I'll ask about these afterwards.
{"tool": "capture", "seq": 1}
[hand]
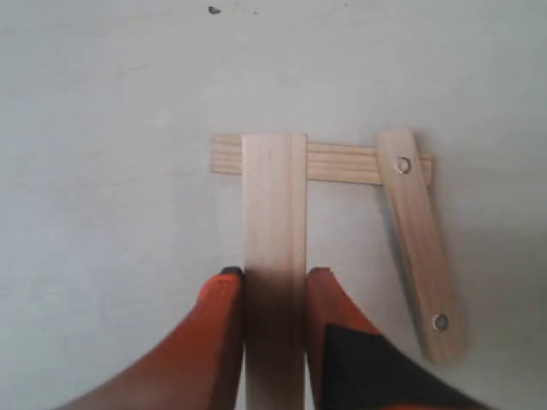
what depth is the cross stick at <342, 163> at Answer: 20.6cm.
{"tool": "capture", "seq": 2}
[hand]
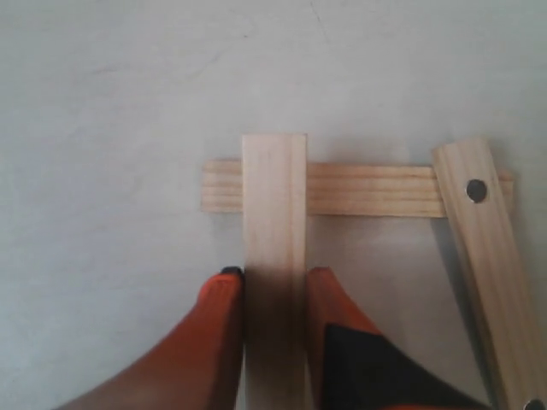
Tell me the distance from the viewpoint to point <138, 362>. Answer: Roughly 7.2cm.
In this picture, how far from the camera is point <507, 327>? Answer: Depth: 13.1cm.
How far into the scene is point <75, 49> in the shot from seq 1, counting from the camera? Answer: 20.2cm, roughly.
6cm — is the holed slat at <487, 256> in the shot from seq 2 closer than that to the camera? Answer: No.
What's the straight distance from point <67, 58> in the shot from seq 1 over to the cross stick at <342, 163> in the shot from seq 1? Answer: It's about 14.0cm.
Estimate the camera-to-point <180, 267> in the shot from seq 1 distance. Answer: About 19.2cm.
